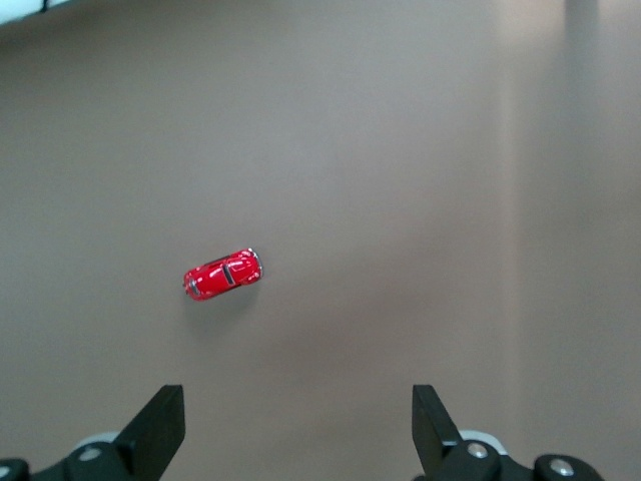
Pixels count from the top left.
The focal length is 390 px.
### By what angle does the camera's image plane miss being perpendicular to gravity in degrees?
Approximately 6 deg

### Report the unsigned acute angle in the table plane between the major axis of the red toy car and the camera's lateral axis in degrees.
Approximately 20 deg

